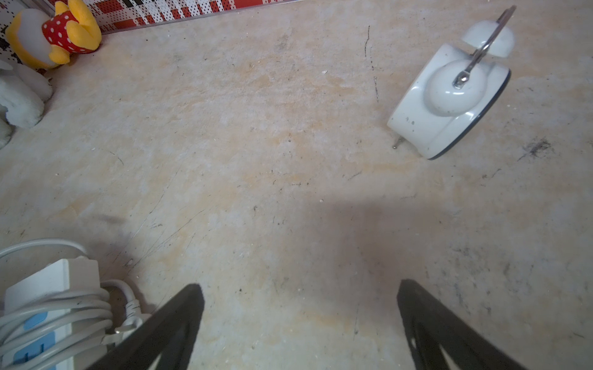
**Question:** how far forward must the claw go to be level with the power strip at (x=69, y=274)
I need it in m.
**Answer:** I'd say 0.070 meters.

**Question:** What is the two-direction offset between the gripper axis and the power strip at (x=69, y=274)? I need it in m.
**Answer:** Shift 0.212 meters to the left and 0.068 meters down.

